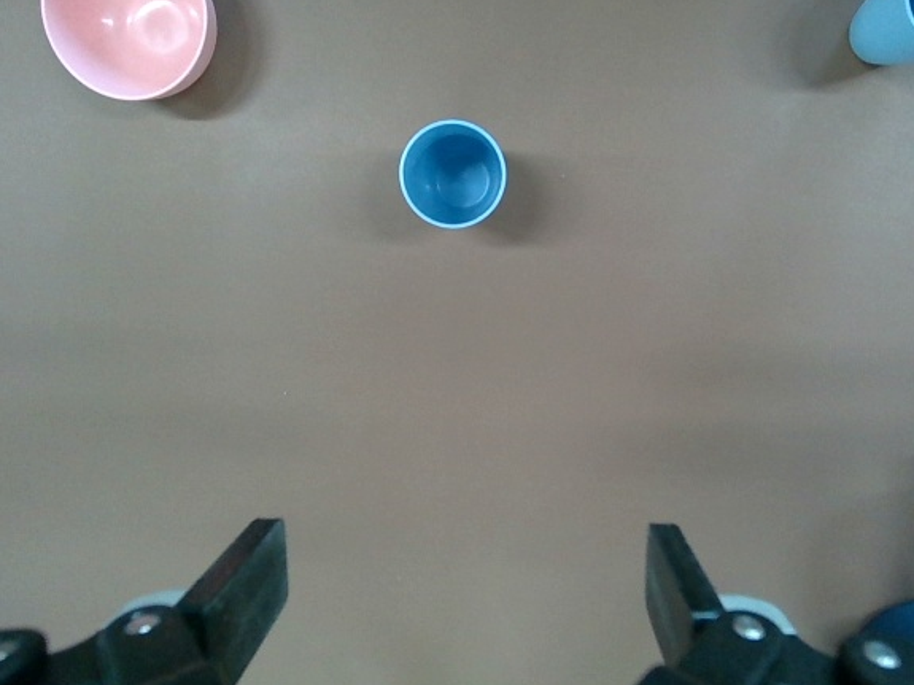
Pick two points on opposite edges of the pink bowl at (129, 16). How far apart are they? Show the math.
Real size ~ 13.8 cm
Edges: (42, 15), (213, 15)
Size in the image = 213 - 42 = 171 px
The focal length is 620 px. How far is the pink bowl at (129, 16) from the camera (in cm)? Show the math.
Depth = focal length * real size / size in the image = 620 * 13.8 / 171 = 50.0 cm
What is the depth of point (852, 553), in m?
0.607
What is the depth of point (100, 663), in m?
0.097
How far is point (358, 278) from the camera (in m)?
0.577
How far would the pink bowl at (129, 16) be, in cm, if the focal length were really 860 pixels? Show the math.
Depth = focal length * real size / size in the image = 860 * 13.8 / 171 = 69.4 cm
